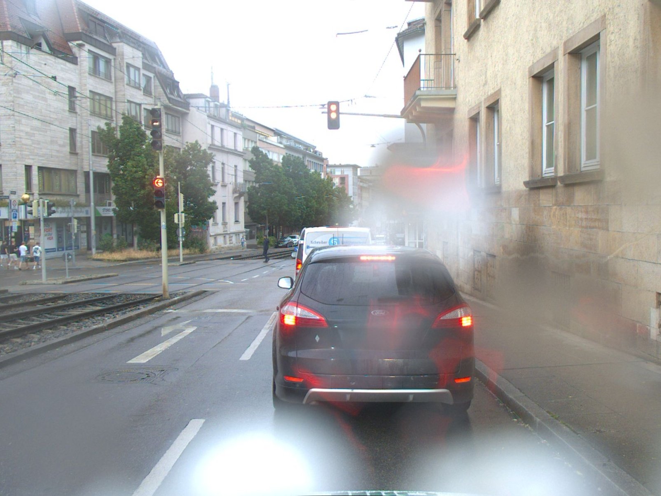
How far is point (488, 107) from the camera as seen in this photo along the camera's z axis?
15072 millimetres

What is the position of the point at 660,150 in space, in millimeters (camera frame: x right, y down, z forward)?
(3711, -1042, 7399)

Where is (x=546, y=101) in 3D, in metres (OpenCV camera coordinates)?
(3.80, -2.46, 11.61)

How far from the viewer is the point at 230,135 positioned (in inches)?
3112

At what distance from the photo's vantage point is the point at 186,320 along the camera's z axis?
44.7ft

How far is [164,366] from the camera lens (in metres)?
8.38

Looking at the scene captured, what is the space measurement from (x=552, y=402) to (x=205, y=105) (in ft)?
235

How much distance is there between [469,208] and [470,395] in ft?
40.8

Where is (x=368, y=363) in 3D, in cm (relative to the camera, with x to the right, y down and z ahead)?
(30, 86, 520)

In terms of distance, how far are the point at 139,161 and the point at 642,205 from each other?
4923 cm

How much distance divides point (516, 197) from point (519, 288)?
1672mm

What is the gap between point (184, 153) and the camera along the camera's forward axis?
65.0 meters

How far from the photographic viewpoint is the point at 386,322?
5.23 metres

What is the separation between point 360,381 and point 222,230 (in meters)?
72.2

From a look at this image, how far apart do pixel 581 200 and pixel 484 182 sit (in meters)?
6.05

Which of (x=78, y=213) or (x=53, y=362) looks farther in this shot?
(x=78, y=213)

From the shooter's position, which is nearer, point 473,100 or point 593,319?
point 593,319

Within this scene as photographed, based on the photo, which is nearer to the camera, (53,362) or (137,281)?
(53,362)

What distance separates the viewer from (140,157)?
5295cm

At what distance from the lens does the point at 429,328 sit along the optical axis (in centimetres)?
521

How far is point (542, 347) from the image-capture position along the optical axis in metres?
8.84

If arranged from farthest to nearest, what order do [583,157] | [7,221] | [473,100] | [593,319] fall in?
[7,221]
[473,100]
[583,157]
[593,319]

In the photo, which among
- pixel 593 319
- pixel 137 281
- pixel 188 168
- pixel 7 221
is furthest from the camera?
pixel 188 168
